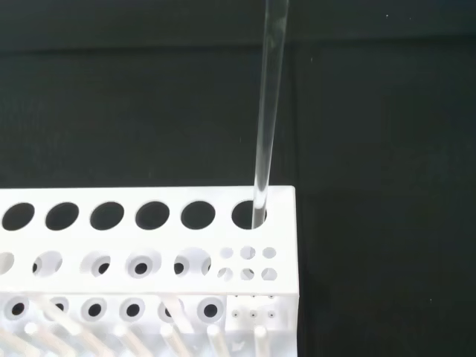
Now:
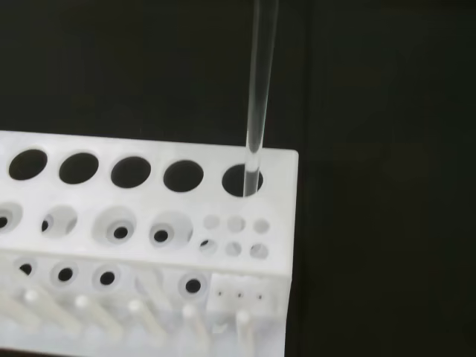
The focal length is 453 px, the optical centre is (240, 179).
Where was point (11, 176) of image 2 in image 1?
[48, 227]
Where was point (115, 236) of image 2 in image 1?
[136, 271]
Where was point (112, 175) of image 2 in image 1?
[136, 219]
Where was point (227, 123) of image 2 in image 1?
[227, 159]
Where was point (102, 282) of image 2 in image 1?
[128, 314]
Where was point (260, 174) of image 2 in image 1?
[265, 209]
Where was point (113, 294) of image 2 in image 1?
[140, 323]
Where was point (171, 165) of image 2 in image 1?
[186, 206]
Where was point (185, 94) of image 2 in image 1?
[187, 136]
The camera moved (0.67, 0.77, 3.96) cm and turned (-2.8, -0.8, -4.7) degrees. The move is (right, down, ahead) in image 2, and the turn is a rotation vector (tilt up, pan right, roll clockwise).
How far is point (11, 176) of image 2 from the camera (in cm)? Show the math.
Match in image 1: (48, 227)
Lens distortion: small
Corrected for the turn = (48, 227) rotated by (2.8, 0.8, 4.7) degrees = (54, 189)
Disparity in x = 54 − 11 = 43 px
Pixels from centre = 54 − 240 = -186 px
Depth = (focal length × move right − pixels from centre × move ahead) / disparity = (453 × 0.67 − (-186) × 3.96) / 43 = (303.51 − (-736.56)) / 43 = 1040.07 / 43 = 24.2 cm
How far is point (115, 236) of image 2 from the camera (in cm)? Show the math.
Match in image 1: (136, 271)
Lens distortion: small
Corrected for the turn = (136, 271) rotated by (2.8, 0.8, 4.7) degrees = (137, 239)
Disparity in x = 137 − 115 = 22 px
Pixels from centre = 137 − 240 = -103 px
Depth = (focal length × move right − pixels from centre × move ahead) / disparity = (453 × 0.67 − (-103) × 3.96) / 22 = (303.51 − (-407.88)) / 22 = 711.39 / 22 = 32.3 cm
